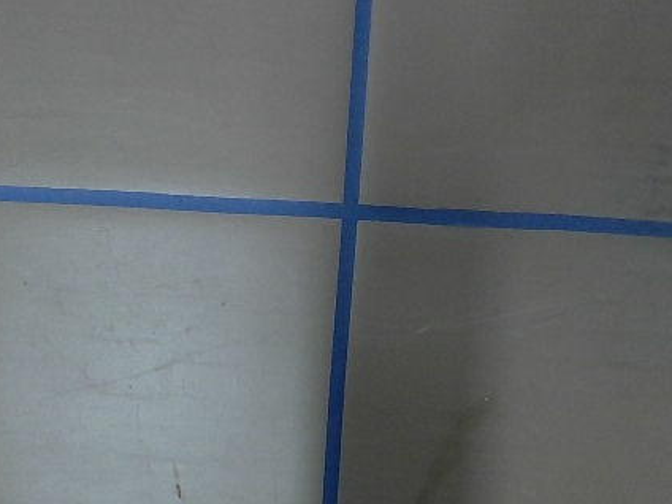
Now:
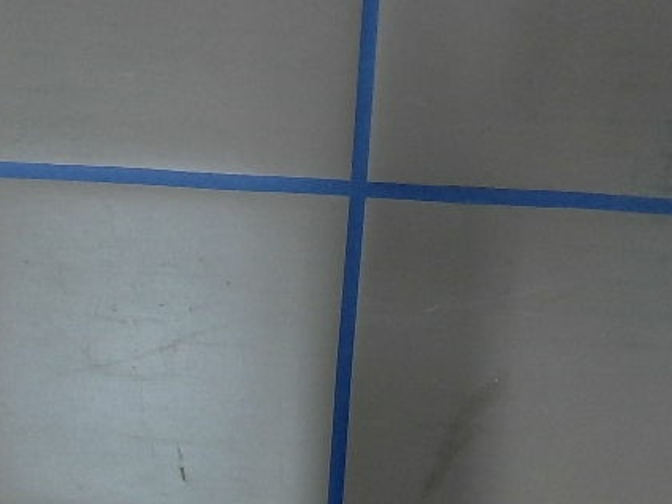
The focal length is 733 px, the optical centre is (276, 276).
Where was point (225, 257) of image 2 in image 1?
[220, 279]
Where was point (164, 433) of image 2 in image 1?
[160, 451]
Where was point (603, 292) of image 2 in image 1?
[591, 312]
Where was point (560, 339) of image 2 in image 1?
[549, 359]
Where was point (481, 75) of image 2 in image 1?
[470, 100]
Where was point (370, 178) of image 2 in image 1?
[361, 201]
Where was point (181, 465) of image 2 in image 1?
[177, 482]
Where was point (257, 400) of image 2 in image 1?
[252, 418]
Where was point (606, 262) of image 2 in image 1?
[594, 283]
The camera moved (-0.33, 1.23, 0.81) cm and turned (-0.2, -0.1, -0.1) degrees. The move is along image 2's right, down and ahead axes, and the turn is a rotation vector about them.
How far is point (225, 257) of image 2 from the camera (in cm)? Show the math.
Same point in image 1: (220, 279)
Lens distortion: small
Without the rotation = (220, 279) rotated by (0.2, 0.1, 0.1) degrees = (221, 276)
Disparity in y = 276 - 257 = 19 px
Pixels from centre = 276 - 276 = 0 px
Depth = (focal length * move down - pixels from centre * move ahead) / disparity = (733 * 1.23 - 0 * 0.81) / 19 = (901.59 - 0) / 19 = 901.59 / 19 = 47.5 cm
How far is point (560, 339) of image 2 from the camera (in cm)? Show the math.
Same point in image 1: (549, 359)
Lens distortion: small
Without the rotation = (549, 359) rotated by (0.2, 0.1, 0.1) degrees = (550, 357)
Disparity in y = 357 - 339 = 18 px
Pixels from centre = 357 - 276 = 81 px
Depth = (focal length * move down - pixels from centre * move ahead) / disparity = (733 * 1.23 - 81 * 0.81) / 18 = (901.59 - 65.61) / 18 = 835.98 / 18 = 46.4 cm
